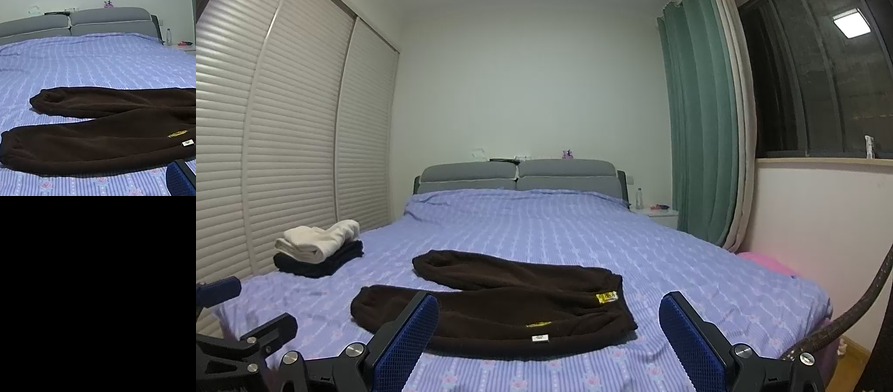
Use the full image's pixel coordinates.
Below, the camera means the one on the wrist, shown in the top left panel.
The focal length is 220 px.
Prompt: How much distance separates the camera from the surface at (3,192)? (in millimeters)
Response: 345 mm

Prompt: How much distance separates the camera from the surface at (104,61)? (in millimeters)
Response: 1299 mm

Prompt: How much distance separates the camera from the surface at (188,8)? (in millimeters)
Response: 2468 mm

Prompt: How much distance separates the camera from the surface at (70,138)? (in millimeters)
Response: 468 mm

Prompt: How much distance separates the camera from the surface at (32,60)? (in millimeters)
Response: 1469 mm

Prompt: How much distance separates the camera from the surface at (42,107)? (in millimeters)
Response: 640 mm

